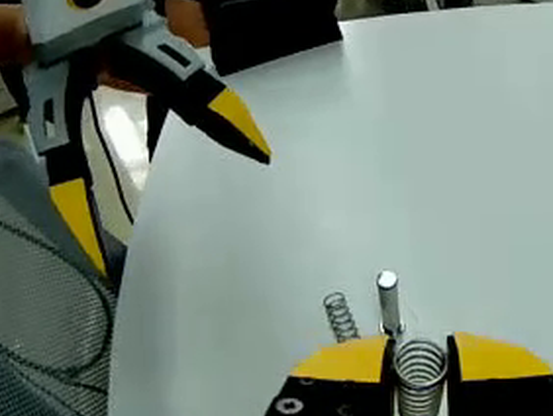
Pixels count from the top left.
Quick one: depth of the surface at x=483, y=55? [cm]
approx. 54 cm
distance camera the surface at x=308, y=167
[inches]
approx. 17 in
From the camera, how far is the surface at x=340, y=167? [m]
approx. 0.41 m
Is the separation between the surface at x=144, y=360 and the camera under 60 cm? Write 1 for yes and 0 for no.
1
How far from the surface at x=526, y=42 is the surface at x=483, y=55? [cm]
approx. 12 cm
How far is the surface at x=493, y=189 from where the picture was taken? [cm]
approx. 34 cm
